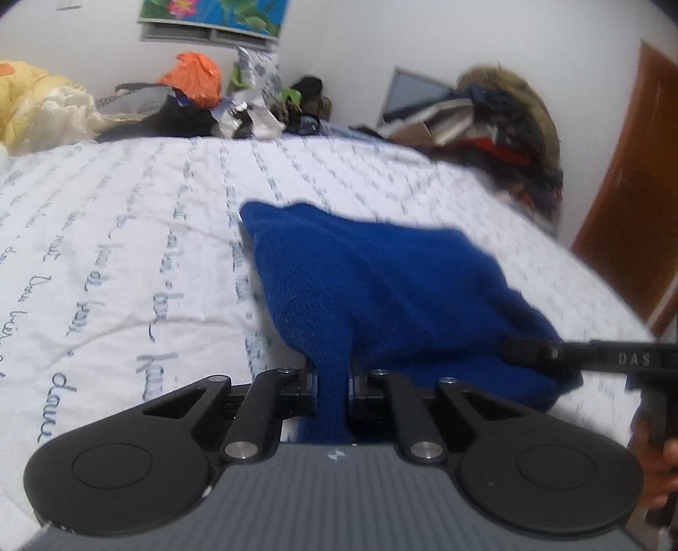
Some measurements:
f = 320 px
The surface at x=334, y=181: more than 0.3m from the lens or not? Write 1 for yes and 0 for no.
1
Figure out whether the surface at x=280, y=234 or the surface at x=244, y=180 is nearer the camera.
the surface at x=280, y=234
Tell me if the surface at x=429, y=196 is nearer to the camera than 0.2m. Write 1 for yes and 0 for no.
0
